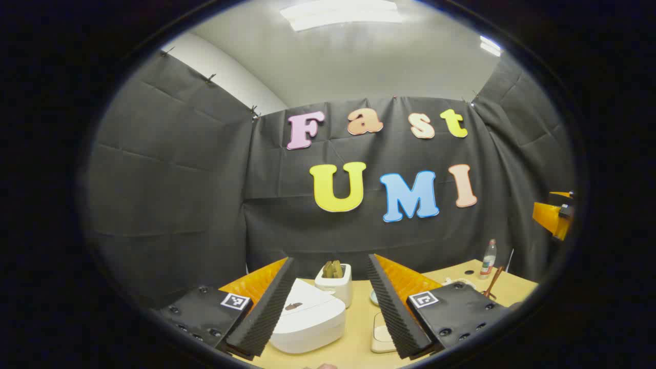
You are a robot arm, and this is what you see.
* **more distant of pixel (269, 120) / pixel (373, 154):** pixel (269, 120)
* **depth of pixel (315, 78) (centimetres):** 221
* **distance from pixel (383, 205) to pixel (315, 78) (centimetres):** 262
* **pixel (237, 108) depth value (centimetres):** 116
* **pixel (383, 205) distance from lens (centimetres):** 94
